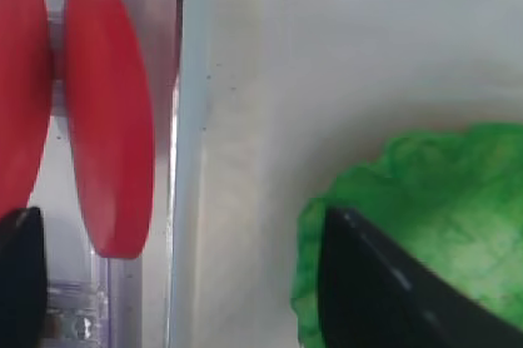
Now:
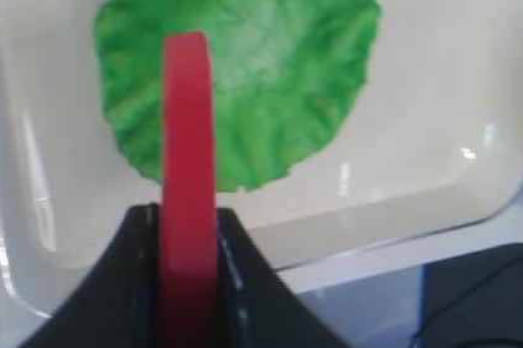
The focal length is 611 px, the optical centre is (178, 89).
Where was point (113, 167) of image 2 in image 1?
[286, 336]
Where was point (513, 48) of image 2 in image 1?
out of view
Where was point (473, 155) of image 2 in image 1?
out of view
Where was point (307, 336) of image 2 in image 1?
on the gripper
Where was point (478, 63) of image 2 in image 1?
out of view
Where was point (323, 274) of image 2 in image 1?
out of view
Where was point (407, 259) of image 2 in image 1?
out of view
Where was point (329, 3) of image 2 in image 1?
out of view
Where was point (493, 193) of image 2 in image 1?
out of view
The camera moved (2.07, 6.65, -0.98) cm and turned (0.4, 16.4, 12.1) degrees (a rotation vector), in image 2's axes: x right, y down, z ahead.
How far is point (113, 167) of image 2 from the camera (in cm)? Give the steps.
Match in image 1: (286, 336)
Lens distortion: small
Without the rotation = (286, 336) rotated by (-0.4, -16.4, -12.1) degrees = (160, 326)
Disparity in y = 326 - 167 = 159 px
Pixels from centre = 326 - 89 = 237 px
Depth = (focal length × move down - pixels from centre × move ahead) / disparity = (611 × 6.65 - 237 × (-0.98)) / 159 = (4063.15 - (-232.26)) / 159 = 4295.41 / 159 = 27.0 cm
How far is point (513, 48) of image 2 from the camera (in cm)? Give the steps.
Match in image 1: out of view, so can't triangulate
Depth ≈ 30.3 cm
